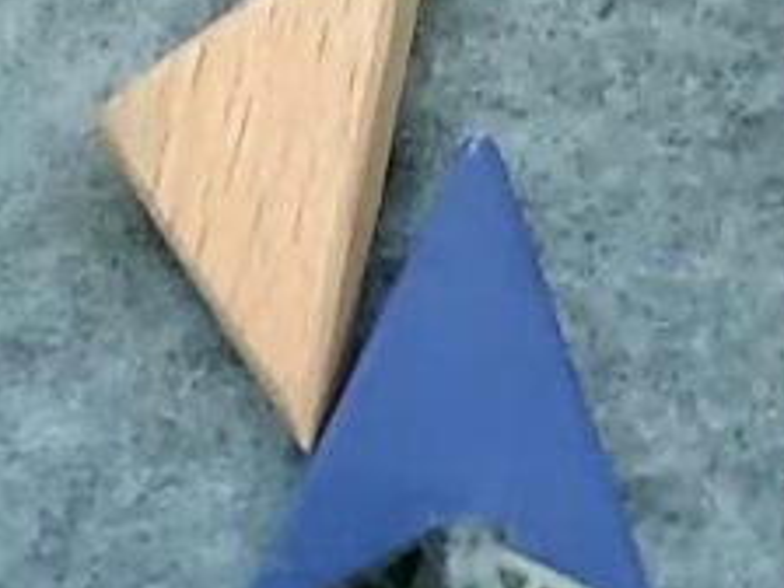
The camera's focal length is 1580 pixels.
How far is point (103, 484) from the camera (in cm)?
14.1
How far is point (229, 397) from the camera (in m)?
0.14
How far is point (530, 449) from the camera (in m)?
0.13
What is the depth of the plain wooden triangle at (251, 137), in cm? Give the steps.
True size ≈ 2.4 cm
Edges: (106, 105), (386, 168)
Size in the image = √((386 − 106)² + (168 − 105)²) = 287 px
Depth = focal length × true size / size in the image = 1580 × 2.4 / 287 = 13.2 cm
